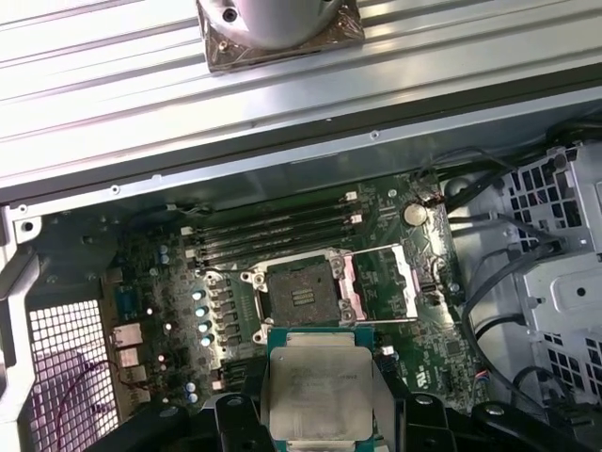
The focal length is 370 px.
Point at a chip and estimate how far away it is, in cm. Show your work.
Pixel: (304, 298)
Endpoints: (270, 299), (336, 291)
Size in pixels = √((336 - 270)² + (299 - 291)²) = 66 px
Physical size ≈ 5.9 cm
Distance from the camera = focal length × physical size / size in pixels = 370 × 5.9 / 66 = 33.1 cm
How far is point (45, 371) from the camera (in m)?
0.23
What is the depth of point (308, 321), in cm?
32.9
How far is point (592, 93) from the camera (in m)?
0.19
